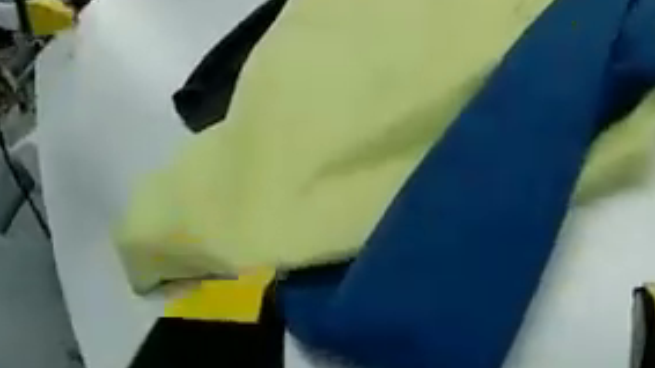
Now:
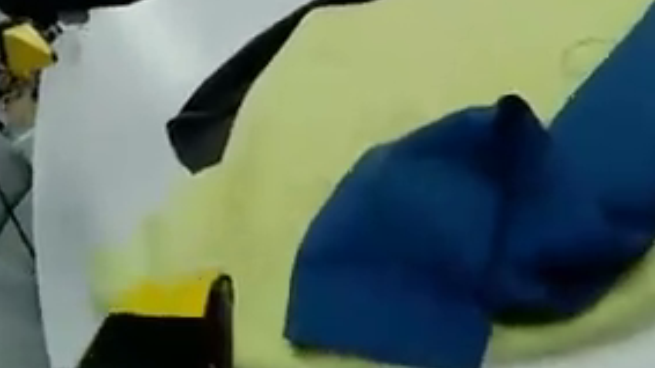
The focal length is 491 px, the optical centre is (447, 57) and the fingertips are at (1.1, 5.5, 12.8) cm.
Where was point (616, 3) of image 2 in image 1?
out of view
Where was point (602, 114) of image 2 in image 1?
[547, 48]
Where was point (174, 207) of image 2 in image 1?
[181, 163]
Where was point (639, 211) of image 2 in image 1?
[578, 125]
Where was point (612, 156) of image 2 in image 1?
[554, 82]
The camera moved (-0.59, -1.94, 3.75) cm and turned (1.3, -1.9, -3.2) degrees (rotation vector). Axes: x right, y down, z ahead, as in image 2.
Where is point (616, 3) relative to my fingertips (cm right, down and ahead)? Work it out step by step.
Same point in image 1: out of view, so can't triangulate
Depth by eye ≈ 25.7 cm
Right of the camera ≈ 9.3 cm
Down from the camera ≈ -3.0 cm
From the fingertips = (right, down, depth) - fingertips = (9.3, -3.0, 25.7) - (1.1, 5.5, 12.8) = (8.2, -8.5, 12.9) cm
Would closing now pinch that exact spot? no
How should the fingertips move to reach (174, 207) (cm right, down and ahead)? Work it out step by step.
Same point in image 1: (181, 163)
Lens distortion: too large to triangulate
Depth by eye ≈ 21.0 cm
Right of the camera ≈ -13.6 cm
Down from the camera ≈ 7.5 cm
From the fingertips = (right, down, depth) - fingertips = (-13.6, 7.5, 21.0) - (1.1, 5.5, 12.8) = (-14.7, 2.0, 8.2) cm
Would closing now pinch that exact spot? no
